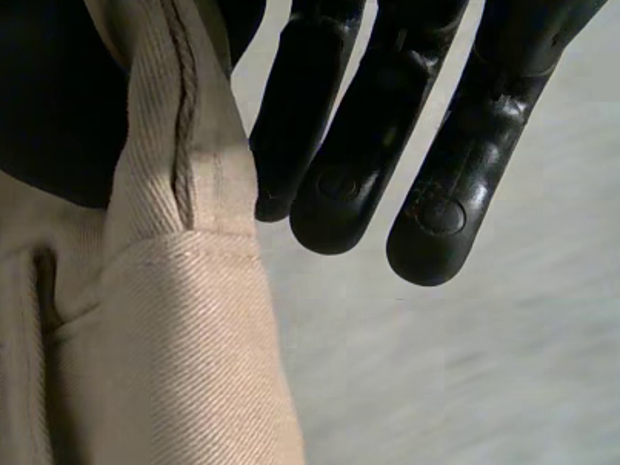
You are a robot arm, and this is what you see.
depth from camera for the surface at 545,297
In meters, please. Format: JSON
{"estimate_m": 0.738}

how far the surface at 399,384 from the surface at 337,342
In meters, please. Format: JSON
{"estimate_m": 0.083}

The surface at 540,114 is how far from the camera, in meters? Format: JSON
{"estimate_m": 0.784}

Can you estimate how far the surface at 523,174 is from the surface at 545,297, in meters? Format: JSON
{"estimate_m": 0.148}

What's the distance from my viewpoint to the surface at 403,408, in meters? Format: JSON
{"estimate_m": 0.638}

what's the real distance the surface at 540,114 to the surface at 374,299
In meters, please. Format: JSON
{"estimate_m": 0.331}

